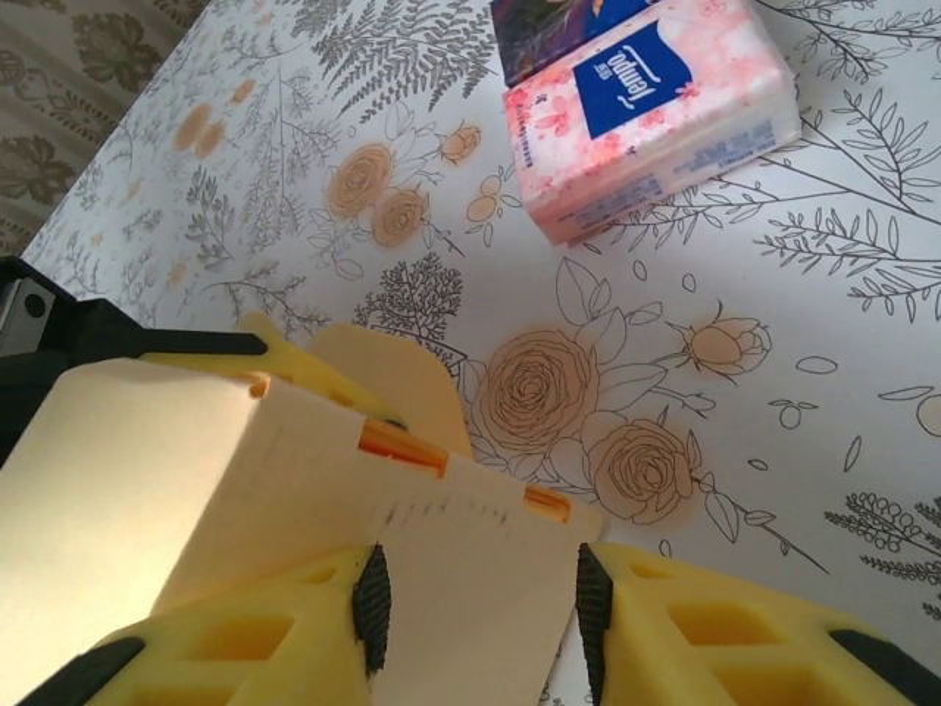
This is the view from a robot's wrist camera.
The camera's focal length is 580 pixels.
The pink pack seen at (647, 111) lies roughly 12.5 centimeters from the fingertips.
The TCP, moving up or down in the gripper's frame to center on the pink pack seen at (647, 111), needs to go 6.6 centimeters up.
